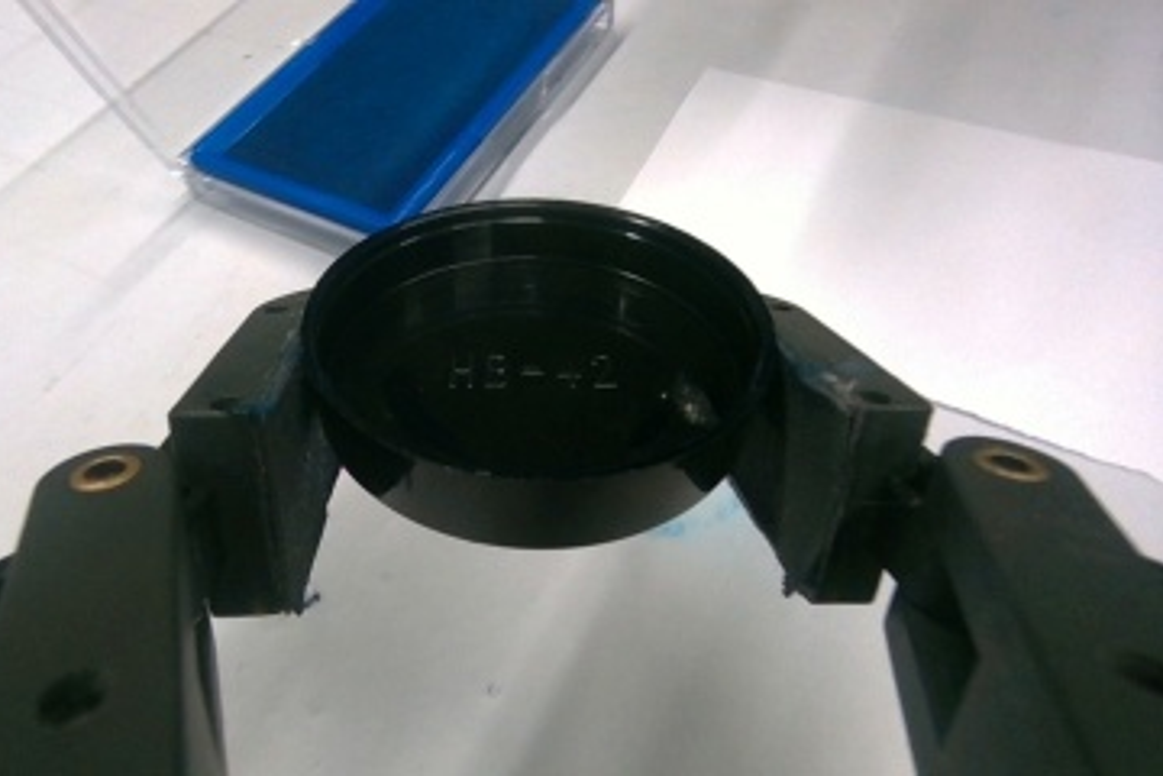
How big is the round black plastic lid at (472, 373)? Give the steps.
True span ≈ 5.3 cm
Edge pixels: (308, 373), (770, 373)
Apparent span = 770 − 308 = 462 px
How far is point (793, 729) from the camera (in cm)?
13.1
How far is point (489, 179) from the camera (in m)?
0.222
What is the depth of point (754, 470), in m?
0.090
